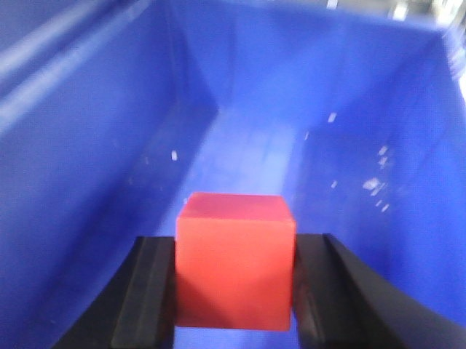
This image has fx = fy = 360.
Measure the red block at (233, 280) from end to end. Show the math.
True size ≈ 4.5 cm
Edge pixels: (231, 328), (237, 194)
Size in the image = √((237 − 231)² + (328 − 194)²) = 134 px
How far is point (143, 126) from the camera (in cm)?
44.5
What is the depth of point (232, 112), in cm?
51.9
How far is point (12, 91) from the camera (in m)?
0.300
